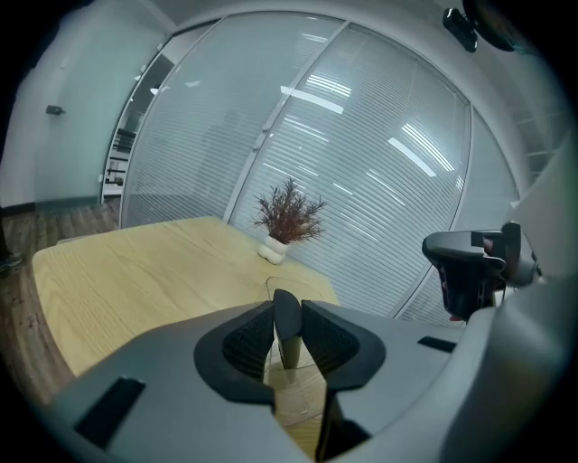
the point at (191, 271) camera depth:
24 centimetres.
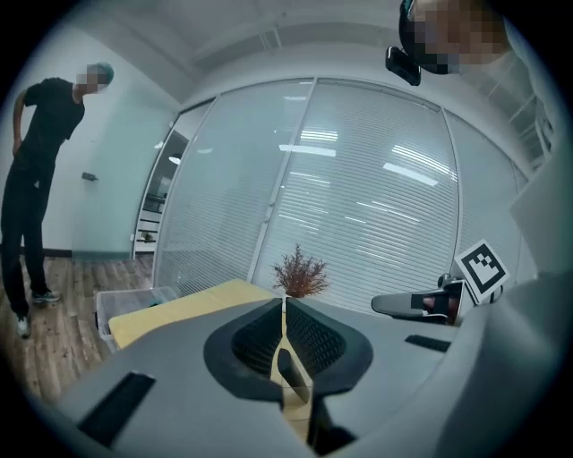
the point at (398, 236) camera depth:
56 centimetres.
